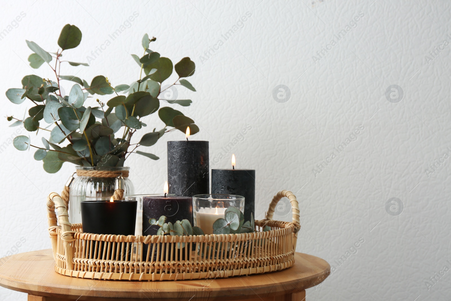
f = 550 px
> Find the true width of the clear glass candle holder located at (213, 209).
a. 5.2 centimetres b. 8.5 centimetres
b. 8.5 centimetres
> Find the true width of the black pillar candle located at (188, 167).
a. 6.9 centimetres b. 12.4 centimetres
a. 6.9 centimetres
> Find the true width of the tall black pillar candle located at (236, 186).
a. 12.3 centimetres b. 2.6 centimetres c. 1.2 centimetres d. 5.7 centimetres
d. 5.7 centimetres
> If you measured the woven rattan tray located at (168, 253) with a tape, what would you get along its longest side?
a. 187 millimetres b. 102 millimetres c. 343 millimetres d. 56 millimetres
c. 343 millimetres
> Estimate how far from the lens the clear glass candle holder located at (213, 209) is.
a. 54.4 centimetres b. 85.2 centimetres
b. 85.2 centimetres
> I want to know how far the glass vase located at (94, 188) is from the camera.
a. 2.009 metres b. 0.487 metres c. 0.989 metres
c. 0.989 metres
